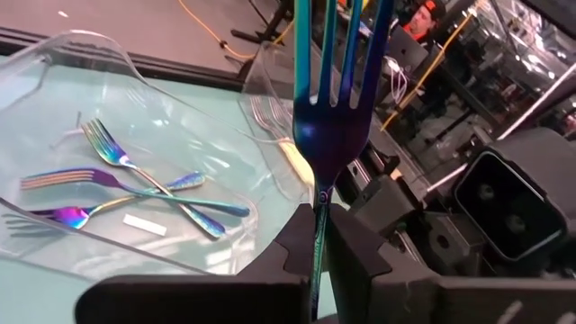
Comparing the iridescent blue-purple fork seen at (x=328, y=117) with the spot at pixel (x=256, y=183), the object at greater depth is the spot at pixel (x=256, y=183).
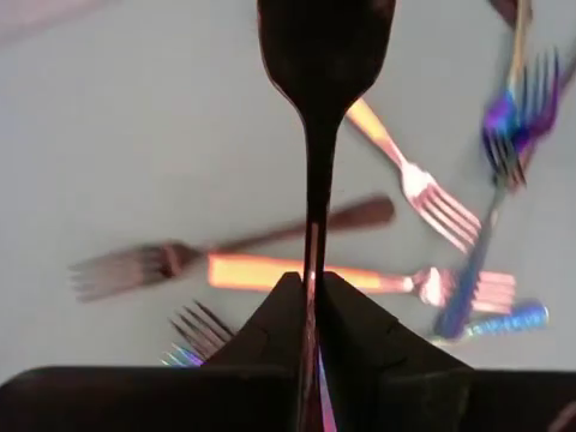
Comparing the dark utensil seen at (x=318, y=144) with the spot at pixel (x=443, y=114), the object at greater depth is the spot at pixel (x=443, y=114).
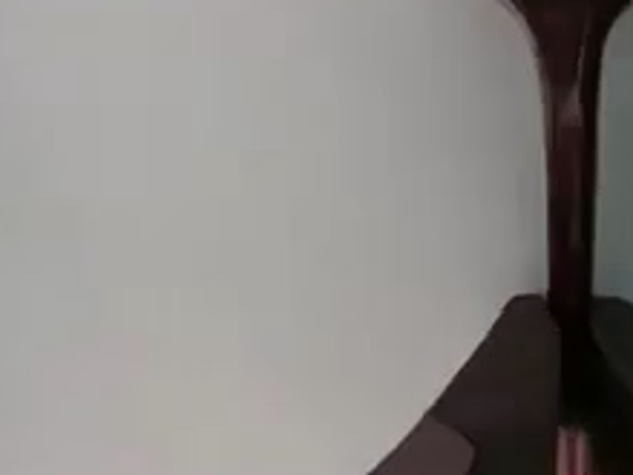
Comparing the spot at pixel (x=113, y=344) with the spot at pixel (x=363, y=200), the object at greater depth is the spot at pixel (x=113, y=344).
